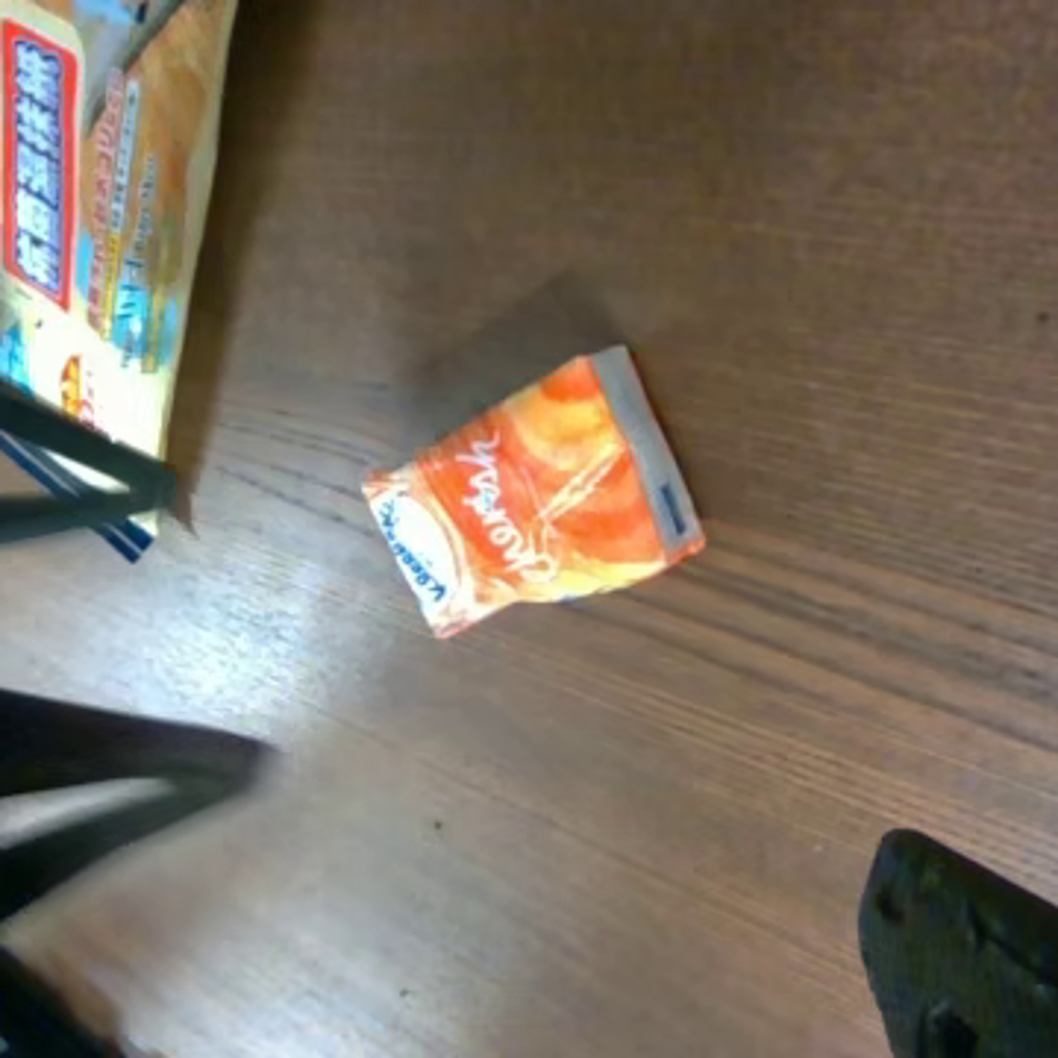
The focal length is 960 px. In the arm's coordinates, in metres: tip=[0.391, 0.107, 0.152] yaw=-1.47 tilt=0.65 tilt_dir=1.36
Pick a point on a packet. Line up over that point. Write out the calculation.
Packet: pixel (539, 512)
Going straight down, the gripper lands at: (809, 544)
Offset right in the image ≈ -0.054 m
Offset up in the image ≈ 0.006 m
Image right, in the arm's axes = (cos(yaw), sin(yaw)) = (cos(-1.47), sin(-1.47)) = (0.101, -0.995)
Image up, in the arm's axes = (-sin(yaw), cos(yaw)) = (0.995, 0.101)
Move = offset right * image right + offset up * image up = -0.054 * (0.101, -0.995) + 0.006 * (0.995, 0.101) = (0.001, 0.054) m
New position = tip + move = (0.391, 0.107) + (0.001, 0.054) = (0.392, 0.161) m
Length of the move = sqrt(0.001^2 + 0.054^2) = 0.054 m
Lined up to begin with (within 0.02 m)? 0.054 >= 0.02, so no
